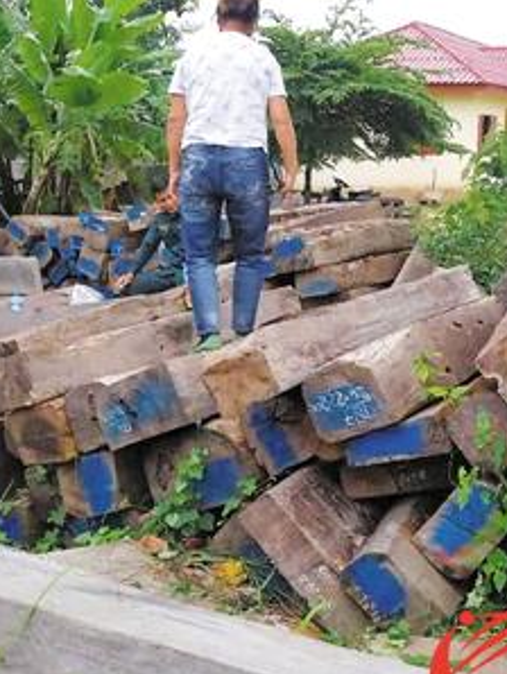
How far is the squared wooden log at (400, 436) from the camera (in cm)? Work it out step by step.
Edges: (344, 452), (446, 428)
Actual span ~ 32.6 cm
Apparent span = sqrt((446 - 344)**2 + (452 - 428)**2) = 105 px
Focal length ~ 1080 px
Distance = focal length * actual span / apparent span = 1080 * 32.6 / 105 = 335.3 cm
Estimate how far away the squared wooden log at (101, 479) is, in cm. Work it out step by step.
Edges: (58, 491), (144, 477)
Actual span ~ 33.2 cm
Apparent span = sqrt((144 - 58)**2 + (491 - 477)**2) = 87 px
Distance = focal length * actual span / apparent span = 1080 * 33.2 / 87 = 412.1 cm
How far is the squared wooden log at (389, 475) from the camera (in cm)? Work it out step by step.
Edges: (340, 484), (451, 473)
Actual span ~ 36.9 cm
Apparent span = sqrt((451 - 340)**2 + (484 - 473)**2) = 112 px
Distance = focal length * actual span / apparent span = 1080 * 36.9 / 112 = 355.8 cm
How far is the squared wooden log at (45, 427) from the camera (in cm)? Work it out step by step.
Edges: (6, 444), (71, 427)
Actual span ~ 26.2 cm
Apparent span = sqrt((71 - 6)**2 + (444 - 427)**2) = 67 px
Distance = focal length * actual span / apparent span = 1080 * 26.2 / 67 = 422.3 cm
